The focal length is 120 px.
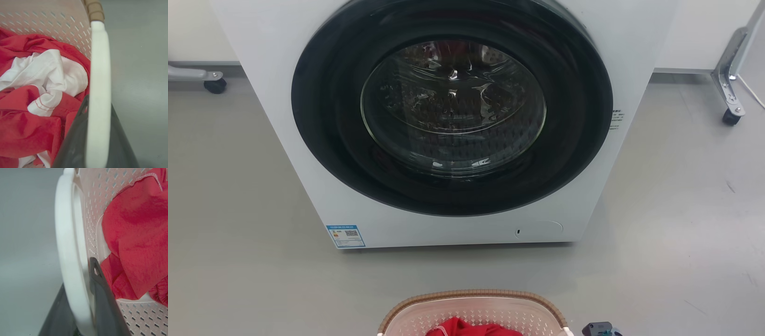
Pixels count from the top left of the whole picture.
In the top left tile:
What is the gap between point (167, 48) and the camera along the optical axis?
1.051ft

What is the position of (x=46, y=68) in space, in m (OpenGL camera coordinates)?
(-0.046, 0.019, -0.166)

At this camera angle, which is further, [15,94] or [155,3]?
[155,3]

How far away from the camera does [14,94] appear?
15.9cm

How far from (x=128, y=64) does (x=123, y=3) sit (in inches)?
6.38

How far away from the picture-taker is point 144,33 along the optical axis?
1.093 ft

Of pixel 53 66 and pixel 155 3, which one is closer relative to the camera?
pixel 53 66

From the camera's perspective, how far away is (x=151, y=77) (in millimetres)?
316

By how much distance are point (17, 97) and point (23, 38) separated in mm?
95

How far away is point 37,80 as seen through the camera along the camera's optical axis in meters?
0.168

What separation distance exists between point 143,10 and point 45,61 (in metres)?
0.343

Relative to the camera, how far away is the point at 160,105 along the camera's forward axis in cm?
29.7

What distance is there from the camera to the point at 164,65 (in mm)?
317

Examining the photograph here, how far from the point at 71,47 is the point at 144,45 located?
230 mm

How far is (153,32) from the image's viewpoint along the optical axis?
13.25 inches

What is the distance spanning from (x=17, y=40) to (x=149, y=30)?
0.327 m

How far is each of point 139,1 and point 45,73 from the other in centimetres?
36.1

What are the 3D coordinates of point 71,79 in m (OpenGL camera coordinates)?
(-0.015, 0.006, -0.158)

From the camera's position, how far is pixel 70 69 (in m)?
0.170

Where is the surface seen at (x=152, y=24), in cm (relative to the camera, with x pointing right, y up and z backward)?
(19.3, 17.1, -34.0)
